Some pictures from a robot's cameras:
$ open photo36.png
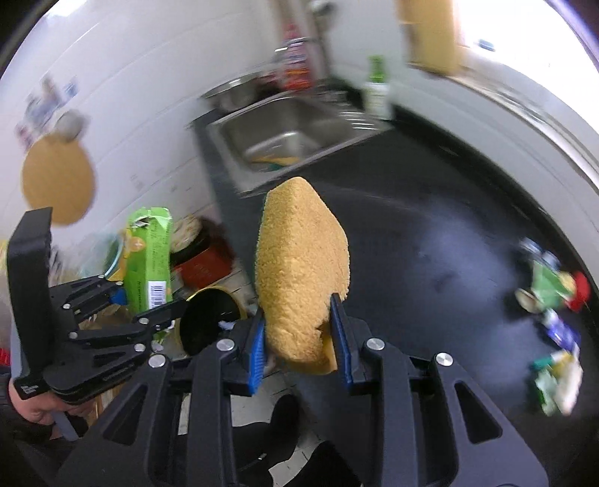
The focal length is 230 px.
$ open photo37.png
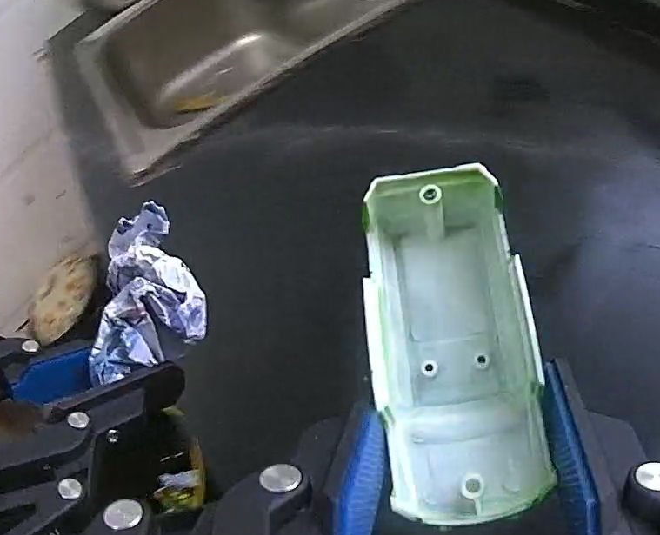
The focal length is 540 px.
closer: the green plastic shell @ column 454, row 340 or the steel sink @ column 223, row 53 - The green plastic shell.
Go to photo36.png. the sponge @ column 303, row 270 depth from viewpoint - 108 mm.
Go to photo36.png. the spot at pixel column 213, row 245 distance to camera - 1099 mm.
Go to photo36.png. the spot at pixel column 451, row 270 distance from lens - 284 mm.
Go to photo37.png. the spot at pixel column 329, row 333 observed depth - 343 mm.
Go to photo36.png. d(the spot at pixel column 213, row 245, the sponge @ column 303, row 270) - 1086 mm.
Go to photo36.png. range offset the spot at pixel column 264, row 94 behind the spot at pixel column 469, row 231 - 443 mm.
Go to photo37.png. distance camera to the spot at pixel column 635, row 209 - 315 mm.
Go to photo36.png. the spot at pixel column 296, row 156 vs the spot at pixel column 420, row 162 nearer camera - The spot at pixel column 420, row 162.
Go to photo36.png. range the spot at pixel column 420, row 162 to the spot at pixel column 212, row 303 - 729 mm.
